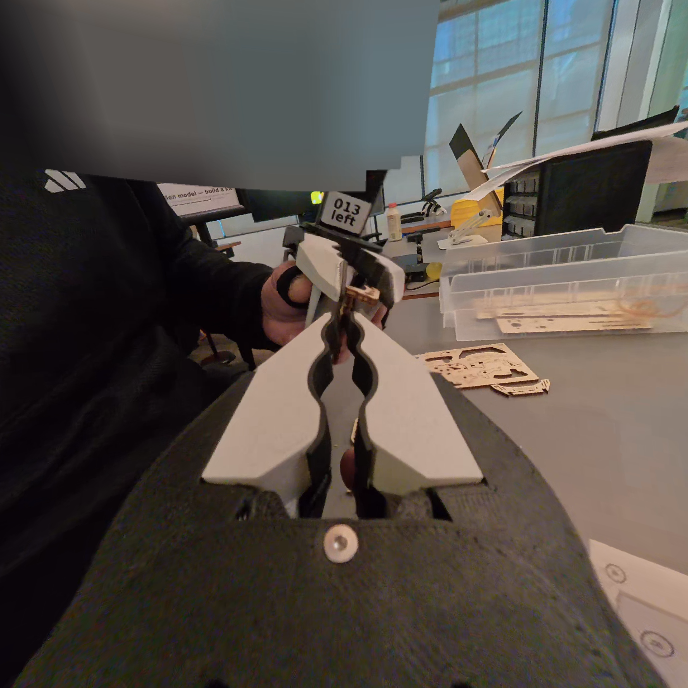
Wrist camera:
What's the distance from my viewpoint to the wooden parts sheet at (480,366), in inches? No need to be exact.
The camera is 14 in from the wooden parts sheet at (480,366).
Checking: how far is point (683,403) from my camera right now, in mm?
Roughly 252 mm.
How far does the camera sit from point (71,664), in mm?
Close to 38 mm.
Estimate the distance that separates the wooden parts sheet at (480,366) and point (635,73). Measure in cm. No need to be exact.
Best guess: 549 cm.
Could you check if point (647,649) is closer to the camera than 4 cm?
No
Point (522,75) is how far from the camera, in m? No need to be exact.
Somewhere near 3.76 m.
